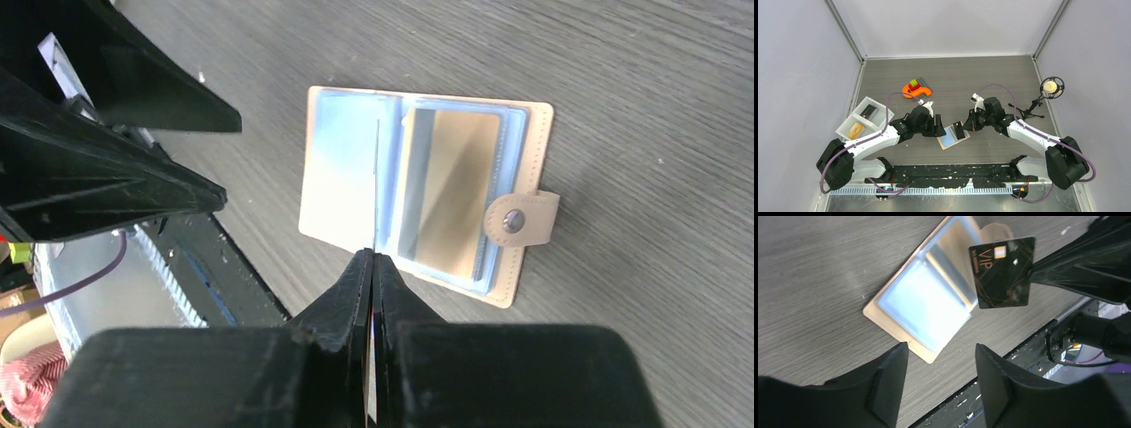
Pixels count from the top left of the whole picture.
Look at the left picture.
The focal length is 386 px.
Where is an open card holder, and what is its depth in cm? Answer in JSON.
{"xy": [342, 169], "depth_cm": 24.8}
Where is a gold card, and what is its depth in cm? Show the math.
Pixel: (449, 187)
Edge pixels: (432, 267), (455, 111)
Size in the image = sqrt((455 - 432)^2 + (267 - 111)^2) = 158 px
Real size: about 8.6 cm
Depth = focal length * real size / size in the image = 386 * 8.6 / 158 = 21.0 cm
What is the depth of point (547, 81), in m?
0.179
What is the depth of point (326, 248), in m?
0.278
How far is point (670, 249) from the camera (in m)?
0.157
